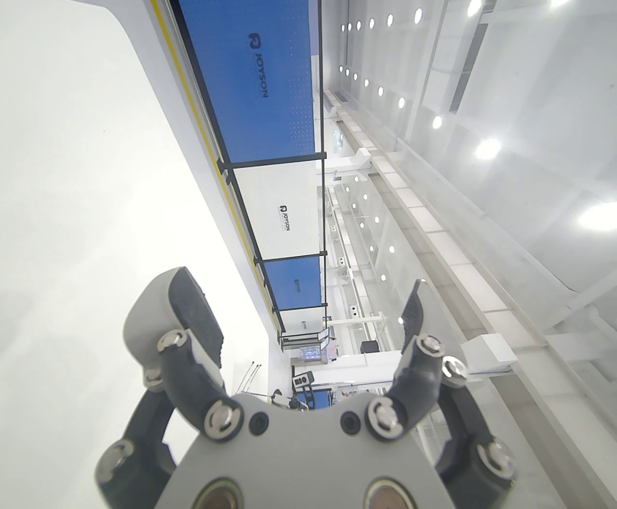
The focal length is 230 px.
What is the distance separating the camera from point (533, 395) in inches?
94.74

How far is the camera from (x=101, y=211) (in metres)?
0.225

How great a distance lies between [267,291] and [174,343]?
3.524m

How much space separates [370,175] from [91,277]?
5.866 metres

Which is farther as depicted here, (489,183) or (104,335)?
(489,183)

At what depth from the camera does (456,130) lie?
10.245 feet

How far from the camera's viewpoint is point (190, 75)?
1.739 meters

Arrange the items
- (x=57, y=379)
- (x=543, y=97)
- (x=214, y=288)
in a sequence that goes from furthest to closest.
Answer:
(x=543, y=97) > (x=214, y=288) > (x=57, y=379)

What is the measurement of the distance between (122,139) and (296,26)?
2083 mm

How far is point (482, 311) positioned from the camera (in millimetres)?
2996

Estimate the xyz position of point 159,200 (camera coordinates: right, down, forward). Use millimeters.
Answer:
(-217, -101, 322)

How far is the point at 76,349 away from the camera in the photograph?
18.6 cm

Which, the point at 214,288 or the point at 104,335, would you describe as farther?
the point at 214,288

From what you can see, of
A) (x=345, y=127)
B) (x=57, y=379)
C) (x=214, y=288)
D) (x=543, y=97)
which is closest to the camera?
(x=57, y=379)

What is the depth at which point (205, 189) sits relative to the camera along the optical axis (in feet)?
6.113

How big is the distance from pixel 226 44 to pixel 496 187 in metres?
3.321

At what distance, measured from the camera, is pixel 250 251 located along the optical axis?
2811 mm

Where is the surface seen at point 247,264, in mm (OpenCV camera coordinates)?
(-696, -43, 2635)

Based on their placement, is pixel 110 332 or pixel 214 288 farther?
pixel 214 288

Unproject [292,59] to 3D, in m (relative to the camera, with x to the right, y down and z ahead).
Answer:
(-0.098, -1.654, 1.696)

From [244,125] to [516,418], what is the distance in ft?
15.587

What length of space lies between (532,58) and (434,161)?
67.30 inches

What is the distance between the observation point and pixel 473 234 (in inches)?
129.32
